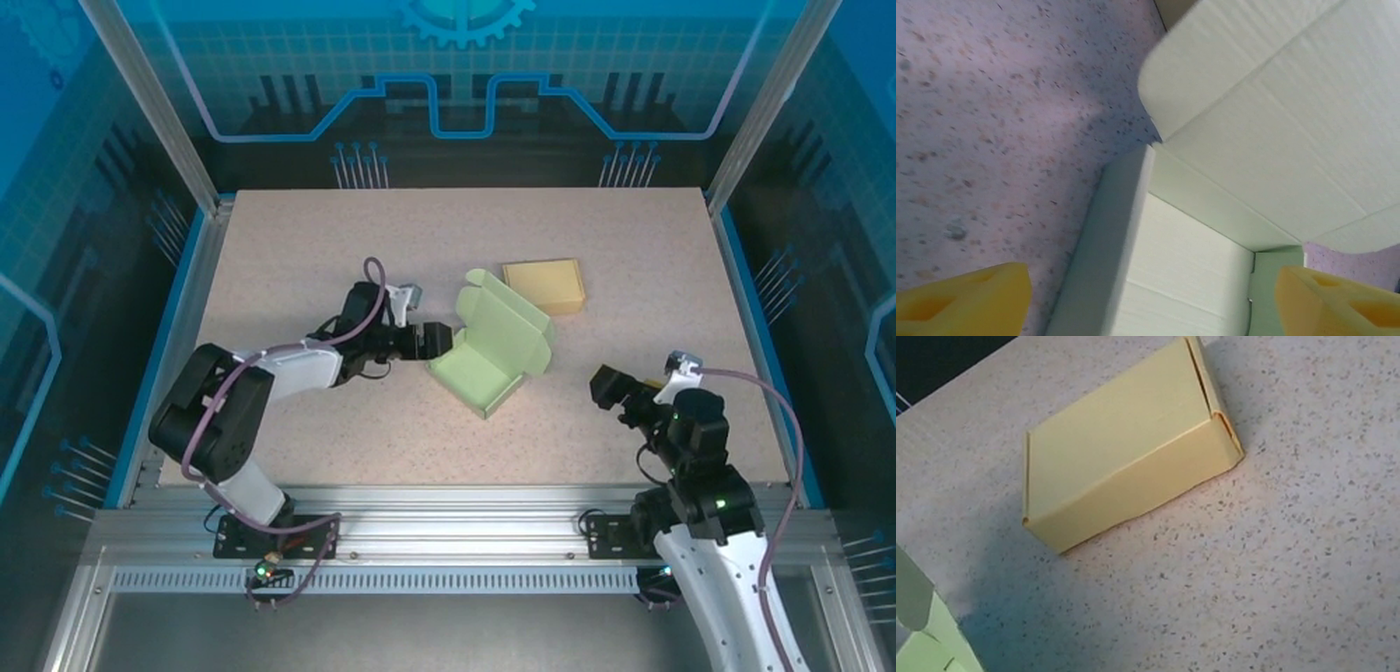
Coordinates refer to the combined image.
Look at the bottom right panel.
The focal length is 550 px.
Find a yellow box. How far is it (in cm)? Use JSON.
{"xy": [1126, 445], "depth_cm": 35.6}
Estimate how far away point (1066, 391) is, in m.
0.524
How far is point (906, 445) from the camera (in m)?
0.675
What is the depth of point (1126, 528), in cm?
37.9
